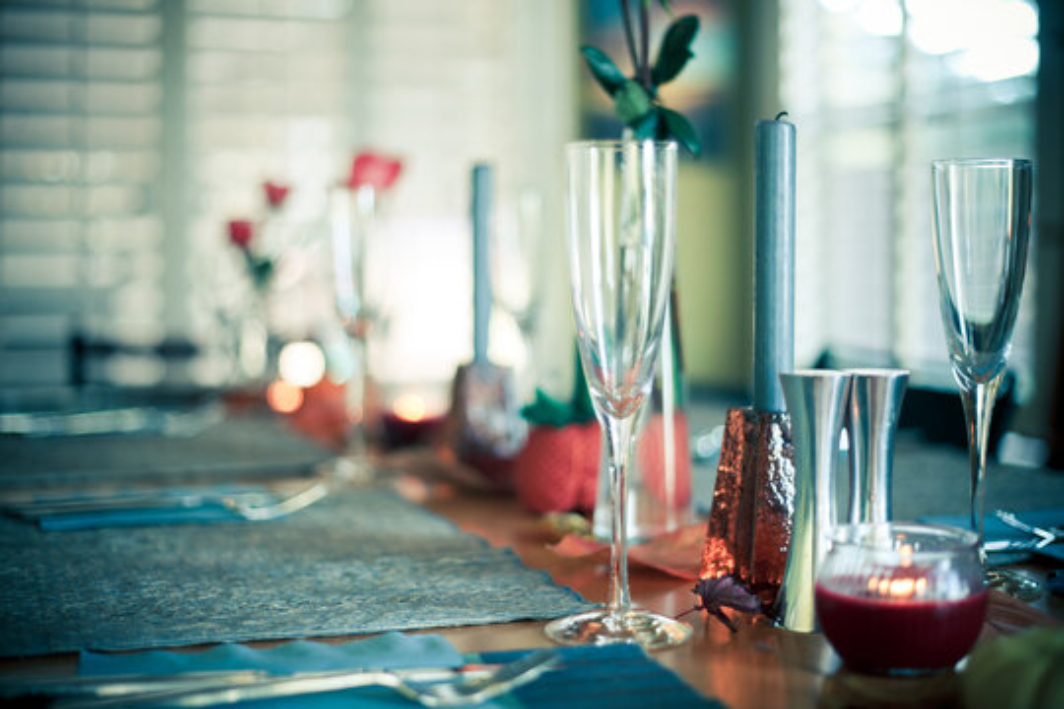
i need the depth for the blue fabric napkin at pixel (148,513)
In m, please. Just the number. 1.191
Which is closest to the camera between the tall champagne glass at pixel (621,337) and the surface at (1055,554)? tall champagne glass at pixel (621,337)
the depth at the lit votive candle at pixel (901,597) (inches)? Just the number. 30.7
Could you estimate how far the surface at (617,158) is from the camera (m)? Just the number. 0.848
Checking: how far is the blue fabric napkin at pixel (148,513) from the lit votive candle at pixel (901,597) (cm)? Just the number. 57.7
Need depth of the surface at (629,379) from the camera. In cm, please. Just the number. 85.5
